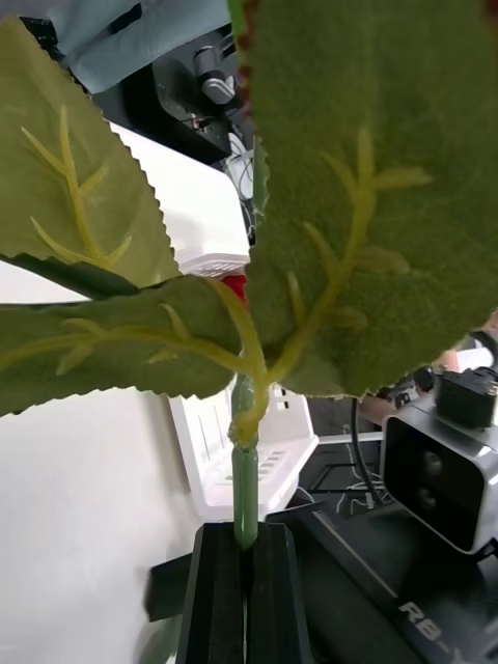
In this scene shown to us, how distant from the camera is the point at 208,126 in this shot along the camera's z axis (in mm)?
2115

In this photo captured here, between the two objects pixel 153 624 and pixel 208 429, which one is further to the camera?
pixel 208 429

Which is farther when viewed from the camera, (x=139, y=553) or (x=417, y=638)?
(x=139, y=553)

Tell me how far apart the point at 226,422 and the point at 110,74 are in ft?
4.934

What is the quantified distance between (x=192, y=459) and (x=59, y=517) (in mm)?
186

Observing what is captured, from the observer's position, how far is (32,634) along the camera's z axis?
35.2 cm

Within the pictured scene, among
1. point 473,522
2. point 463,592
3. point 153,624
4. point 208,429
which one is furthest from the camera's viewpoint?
point 208,429

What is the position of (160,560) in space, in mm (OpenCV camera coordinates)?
(-108, 286, 504)

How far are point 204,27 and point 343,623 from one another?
5.485 feet

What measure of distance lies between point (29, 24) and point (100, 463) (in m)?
1.635

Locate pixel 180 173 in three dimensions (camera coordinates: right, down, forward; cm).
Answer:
(-11.7, -27.9, 71.3)

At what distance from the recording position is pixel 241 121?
9.416 feet

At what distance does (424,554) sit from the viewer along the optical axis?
16.8 cm

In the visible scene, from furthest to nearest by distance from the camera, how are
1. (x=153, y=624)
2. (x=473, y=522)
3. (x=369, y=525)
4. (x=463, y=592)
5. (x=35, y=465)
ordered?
(x=153, y=624)
(x=35, y=465)
(x=369, y=525)
(x=463, y=592)
(x=473, y=522)

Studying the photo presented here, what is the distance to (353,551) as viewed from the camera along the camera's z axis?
0.167 metres

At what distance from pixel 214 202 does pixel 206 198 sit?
0.026m

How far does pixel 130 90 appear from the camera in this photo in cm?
183.0

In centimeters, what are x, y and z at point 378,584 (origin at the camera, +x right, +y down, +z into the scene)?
(5.0, 9.6, 15.3)

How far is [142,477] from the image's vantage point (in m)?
0.504

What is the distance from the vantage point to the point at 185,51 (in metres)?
2.045

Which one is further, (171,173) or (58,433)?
(171,173)

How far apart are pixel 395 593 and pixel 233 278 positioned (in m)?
0.565

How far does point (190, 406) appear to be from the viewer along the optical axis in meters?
0.608
